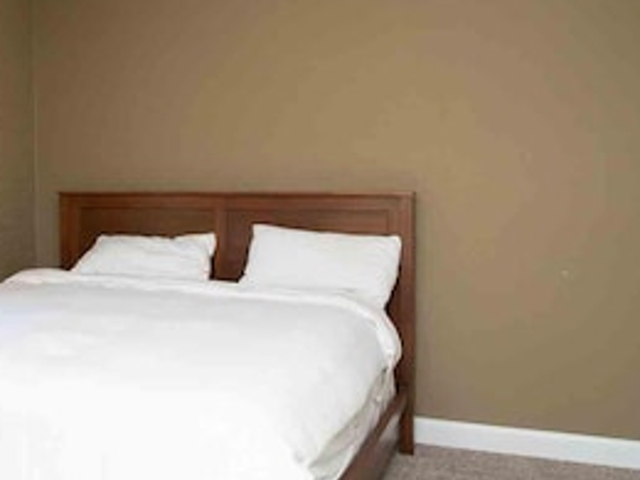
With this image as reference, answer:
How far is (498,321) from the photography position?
381 centimetres

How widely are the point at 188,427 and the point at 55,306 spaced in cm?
129

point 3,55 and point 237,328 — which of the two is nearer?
point 237,328

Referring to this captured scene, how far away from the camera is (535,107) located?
3674mm

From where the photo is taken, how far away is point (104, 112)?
4282mm

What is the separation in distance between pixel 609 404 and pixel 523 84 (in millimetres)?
1478

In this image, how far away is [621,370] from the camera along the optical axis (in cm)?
370

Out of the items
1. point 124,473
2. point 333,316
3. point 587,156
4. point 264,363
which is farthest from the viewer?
point 587,156

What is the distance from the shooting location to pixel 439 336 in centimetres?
388

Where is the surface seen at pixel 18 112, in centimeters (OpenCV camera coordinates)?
(-178, -75, 425)

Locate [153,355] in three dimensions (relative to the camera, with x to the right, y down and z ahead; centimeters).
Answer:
(-52, 35, 235)

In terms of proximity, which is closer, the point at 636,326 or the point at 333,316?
the point at 333,316

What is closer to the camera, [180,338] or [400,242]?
[180,338]

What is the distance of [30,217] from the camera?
442 centimetres

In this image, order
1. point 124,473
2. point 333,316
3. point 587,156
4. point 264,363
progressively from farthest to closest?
point 587,156, point 333,316, point 264,363, point 124,473

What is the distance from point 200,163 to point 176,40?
71cm

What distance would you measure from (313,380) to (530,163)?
186cm

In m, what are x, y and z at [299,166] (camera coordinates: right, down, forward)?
(-0.12, -0.39, 3.98)

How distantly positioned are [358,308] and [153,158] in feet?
5.50

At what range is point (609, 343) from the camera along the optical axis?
12.2 ft

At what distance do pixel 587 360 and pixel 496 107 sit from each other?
47.7 inches

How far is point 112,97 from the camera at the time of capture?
4.26 metres

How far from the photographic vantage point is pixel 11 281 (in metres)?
3.55
